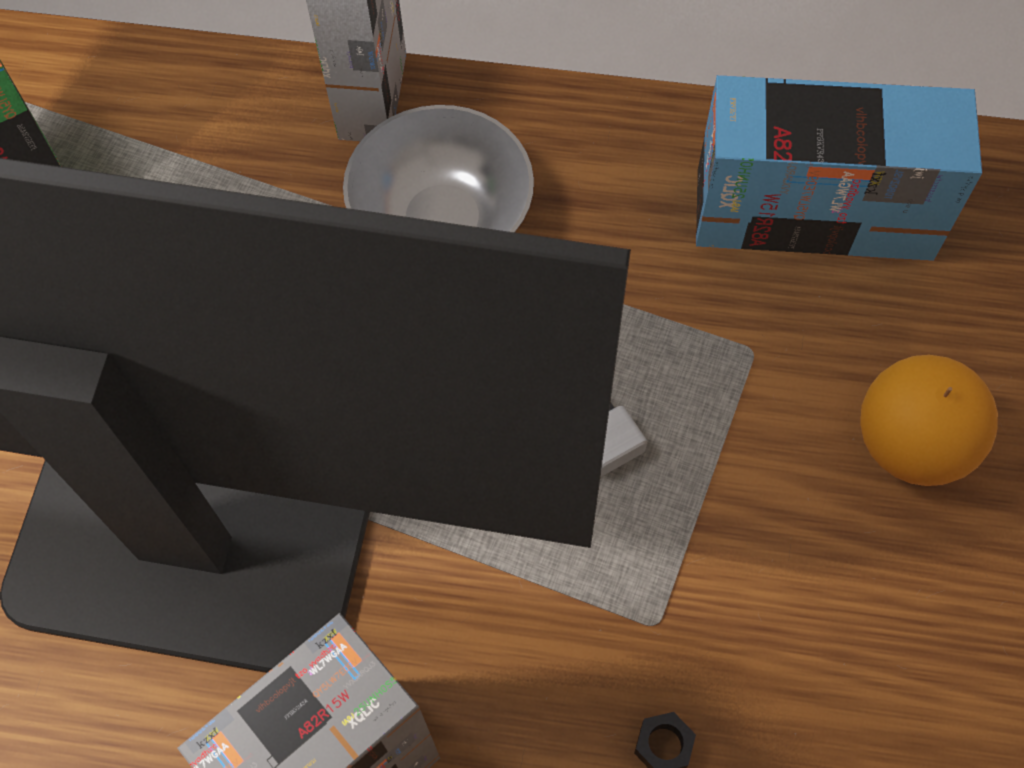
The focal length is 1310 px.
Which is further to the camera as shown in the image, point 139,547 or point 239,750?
point 139,547

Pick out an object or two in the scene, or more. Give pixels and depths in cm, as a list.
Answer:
- bowl (442, 169): 95.9 cm
- box (835, 166): 83.5 cm

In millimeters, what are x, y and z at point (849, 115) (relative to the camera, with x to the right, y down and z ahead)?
(219, -174, 848)

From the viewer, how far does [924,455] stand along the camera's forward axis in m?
0.804

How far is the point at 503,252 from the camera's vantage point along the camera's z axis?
0.451 meters

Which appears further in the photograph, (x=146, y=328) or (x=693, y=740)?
(x=693, y=740)

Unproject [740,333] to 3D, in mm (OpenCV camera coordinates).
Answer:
(159, -35, 909)

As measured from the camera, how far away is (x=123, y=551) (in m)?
0.837

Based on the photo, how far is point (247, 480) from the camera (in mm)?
733

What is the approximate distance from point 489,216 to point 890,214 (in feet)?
0.915

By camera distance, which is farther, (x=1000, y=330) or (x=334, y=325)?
(x=1000, y=330)

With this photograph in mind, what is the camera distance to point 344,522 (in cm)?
84.3

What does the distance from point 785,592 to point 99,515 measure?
42.3 cm

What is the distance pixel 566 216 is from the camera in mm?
950

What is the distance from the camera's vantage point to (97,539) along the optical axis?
84.1cm

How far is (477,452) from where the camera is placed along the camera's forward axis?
630 mm

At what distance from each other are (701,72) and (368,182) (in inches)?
39.12

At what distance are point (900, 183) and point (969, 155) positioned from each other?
0.148 feet
